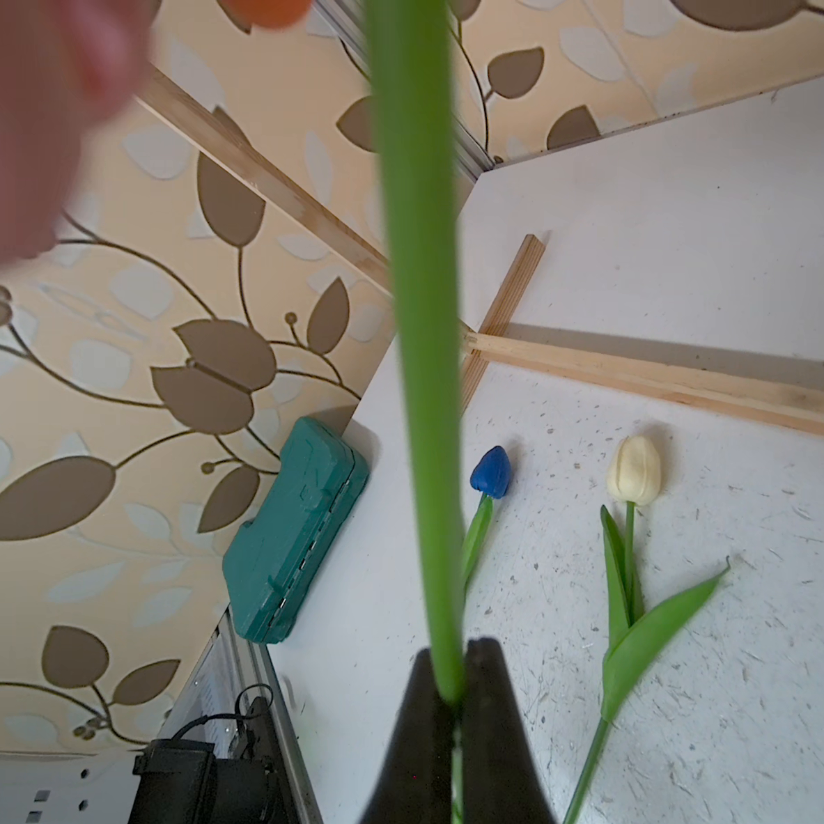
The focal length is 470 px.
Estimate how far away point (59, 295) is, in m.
0.546
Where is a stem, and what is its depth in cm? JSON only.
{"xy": [604, 724], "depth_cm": 28.2}
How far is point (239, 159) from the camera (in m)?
0.353
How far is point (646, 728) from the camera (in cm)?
26.8
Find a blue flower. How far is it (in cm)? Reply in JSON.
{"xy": [492, 471], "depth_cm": 40.2}
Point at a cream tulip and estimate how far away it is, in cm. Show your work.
Position in the image: (636, 465)
Endpoints: (629, 502), (644, 437)
Size in pixels = √((644 - 629)² + (502 - 437)²) = 67 px
Real size ≈ 4.1 cm
Depth = focal length · real size / size in pixels = 470 · 4.1 / 67 = 28.8 cm
